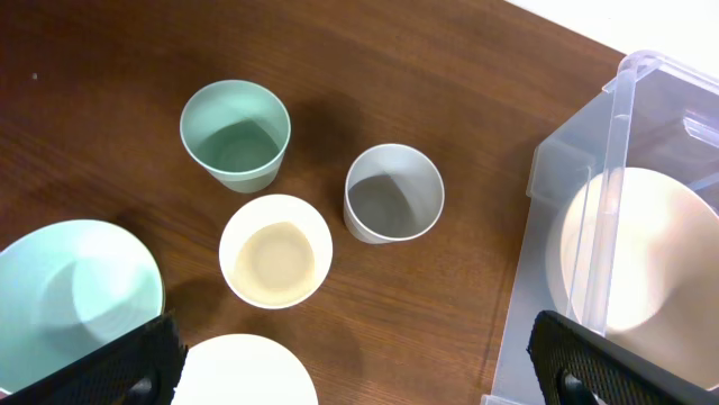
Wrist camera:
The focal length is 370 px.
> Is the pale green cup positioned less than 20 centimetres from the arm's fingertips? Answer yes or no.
no
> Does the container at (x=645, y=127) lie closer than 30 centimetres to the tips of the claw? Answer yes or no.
no
